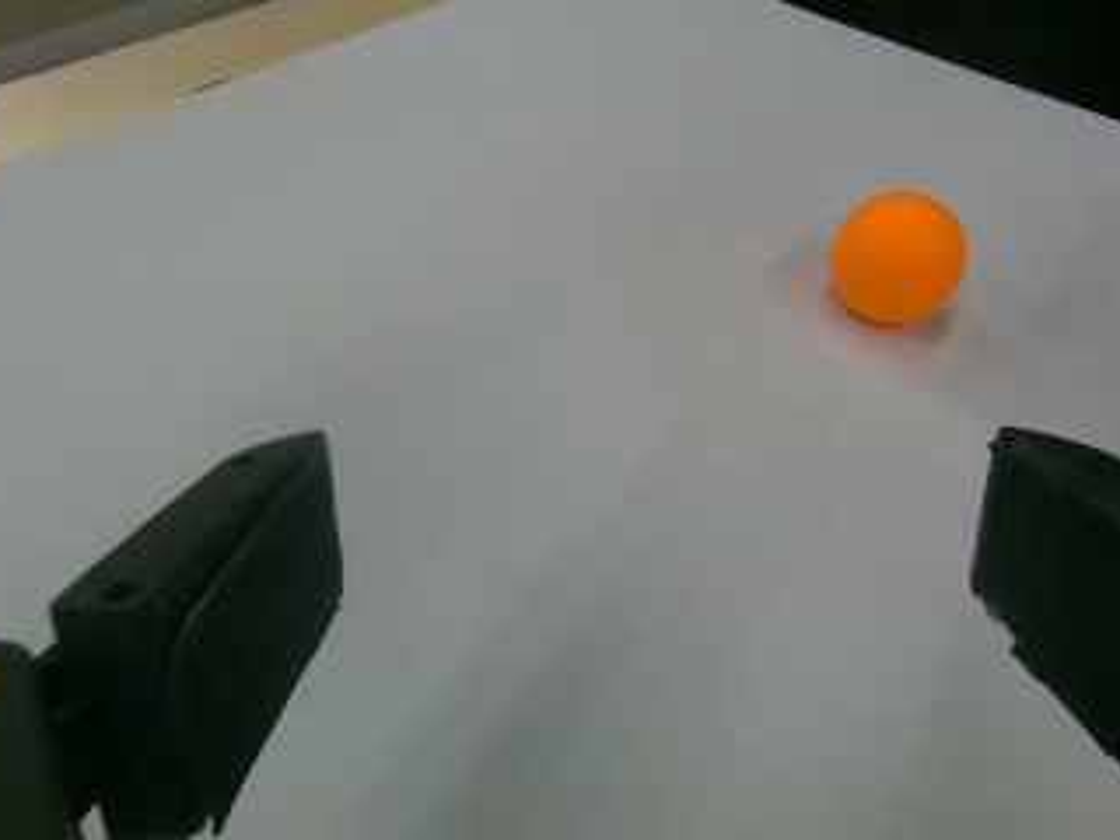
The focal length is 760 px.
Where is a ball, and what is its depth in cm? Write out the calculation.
Location: (897, 257)
Edges: (827, 259), (967, 259)
Span in pixels = 967 - 827 = 140 px
Actual span ≈ 4.0 cm
Depth = focal length × actual span / span in pixels = 760 × 4.0 / 140 = 21.7 cm
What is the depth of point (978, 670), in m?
0.17
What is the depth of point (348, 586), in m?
0.17
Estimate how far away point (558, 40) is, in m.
0.36
